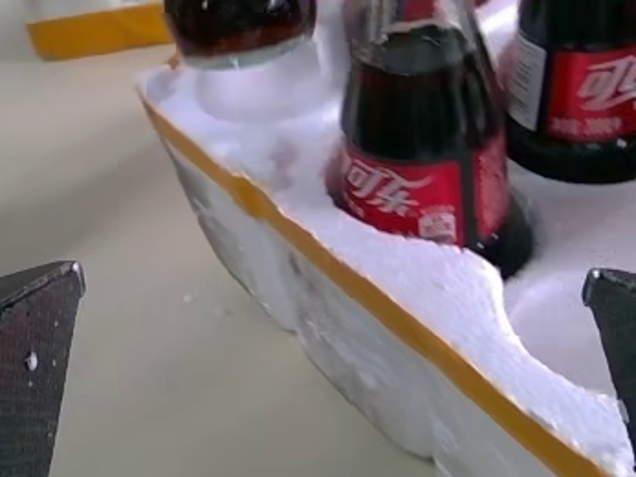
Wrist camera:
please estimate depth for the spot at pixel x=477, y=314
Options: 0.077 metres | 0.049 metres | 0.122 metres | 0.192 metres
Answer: 0.192 metres
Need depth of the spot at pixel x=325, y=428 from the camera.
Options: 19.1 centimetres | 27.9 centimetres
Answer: 27.9 centimetres
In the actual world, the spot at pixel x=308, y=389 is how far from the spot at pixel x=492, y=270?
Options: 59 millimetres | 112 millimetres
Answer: 112 millimetres
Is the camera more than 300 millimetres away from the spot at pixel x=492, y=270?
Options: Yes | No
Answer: No
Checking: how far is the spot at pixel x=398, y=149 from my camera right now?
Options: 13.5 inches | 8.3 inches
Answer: 8.3 inches
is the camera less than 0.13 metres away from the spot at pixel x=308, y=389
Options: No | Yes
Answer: No
